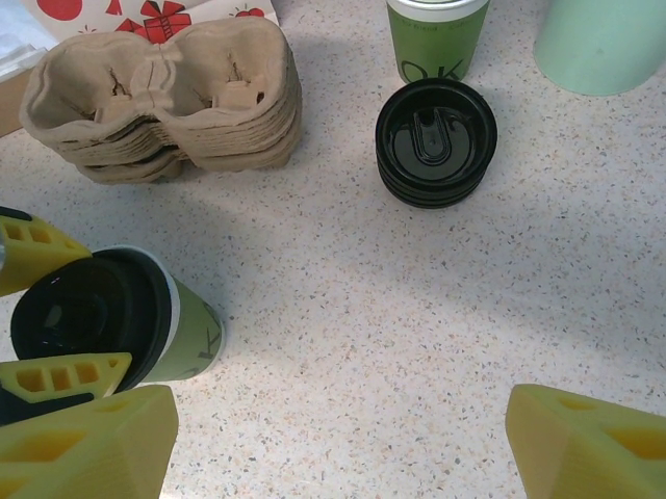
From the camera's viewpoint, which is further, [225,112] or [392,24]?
[392,24]

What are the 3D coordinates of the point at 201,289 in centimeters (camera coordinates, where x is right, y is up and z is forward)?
(-11.7, -3.2, 35.8)

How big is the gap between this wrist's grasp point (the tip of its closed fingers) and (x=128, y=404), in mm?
44

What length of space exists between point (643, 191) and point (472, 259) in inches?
5.74

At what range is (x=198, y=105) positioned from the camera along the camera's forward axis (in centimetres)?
33.9

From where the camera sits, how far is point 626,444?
0.070 meters

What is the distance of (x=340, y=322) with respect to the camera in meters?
0.327

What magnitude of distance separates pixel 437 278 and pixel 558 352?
0.331ft

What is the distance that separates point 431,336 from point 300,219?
0.494ft

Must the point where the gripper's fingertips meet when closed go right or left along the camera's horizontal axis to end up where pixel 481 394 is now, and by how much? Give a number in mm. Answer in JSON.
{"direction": "right", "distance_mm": 104}

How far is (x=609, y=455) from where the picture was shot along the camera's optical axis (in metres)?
0.060

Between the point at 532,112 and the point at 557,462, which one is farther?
the point at 532,112

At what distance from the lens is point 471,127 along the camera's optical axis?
0.314 m

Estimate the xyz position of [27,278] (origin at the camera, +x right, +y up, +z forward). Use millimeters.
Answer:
(-167, -13, 219)

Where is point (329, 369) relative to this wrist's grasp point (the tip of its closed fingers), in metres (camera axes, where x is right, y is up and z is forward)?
(-0.005, -0.055, 0.223)

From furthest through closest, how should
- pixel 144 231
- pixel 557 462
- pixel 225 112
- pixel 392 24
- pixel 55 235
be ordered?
pixel 144 231 > pixel 392 24 > pixel 225 112 > pixel 55 235 > pixel 557 462

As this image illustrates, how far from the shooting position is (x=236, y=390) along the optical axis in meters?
0.322

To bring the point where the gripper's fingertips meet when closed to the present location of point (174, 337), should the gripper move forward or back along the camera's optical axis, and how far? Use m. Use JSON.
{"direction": "forward", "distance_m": 0.140}

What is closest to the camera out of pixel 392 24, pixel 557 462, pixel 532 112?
pixel 557 462

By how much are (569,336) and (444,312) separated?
90 millimetres

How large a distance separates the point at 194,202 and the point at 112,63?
0.134 m

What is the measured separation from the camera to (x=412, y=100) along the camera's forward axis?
0.314 metres

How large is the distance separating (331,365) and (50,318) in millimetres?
188

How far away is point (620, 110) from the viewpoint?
0.349 meters

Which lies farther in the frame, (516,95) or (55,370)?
(516,95)

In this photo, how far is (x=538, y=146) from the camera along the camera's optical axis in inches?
13.80

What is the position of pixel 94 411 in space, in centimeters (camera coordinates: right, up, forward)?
(-4.5, -3.0, 7.6)
